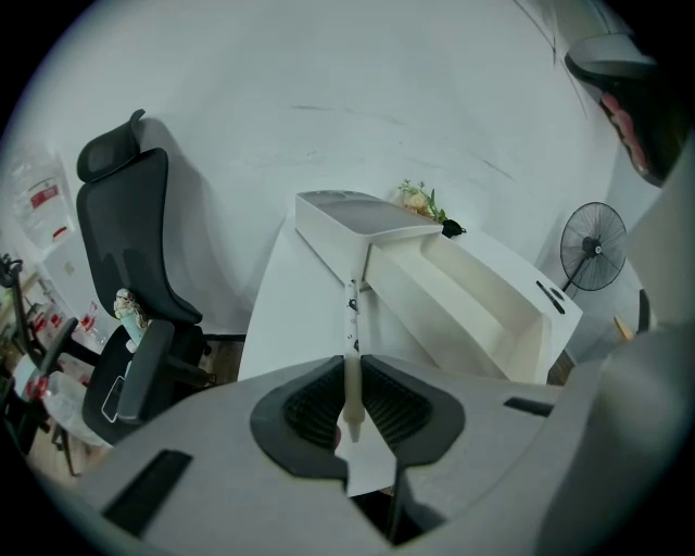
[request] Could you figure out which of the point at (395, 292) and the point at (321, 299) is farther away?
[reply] the point at (321, 299)
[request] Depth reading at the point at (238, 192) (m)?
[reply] approx. 0.433 metres
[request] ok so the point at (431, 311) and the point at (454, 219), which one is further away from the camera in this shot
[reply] the point at (454, 219)
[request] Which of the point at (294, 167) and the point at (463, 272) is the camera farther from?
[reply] the point at (294, 167)
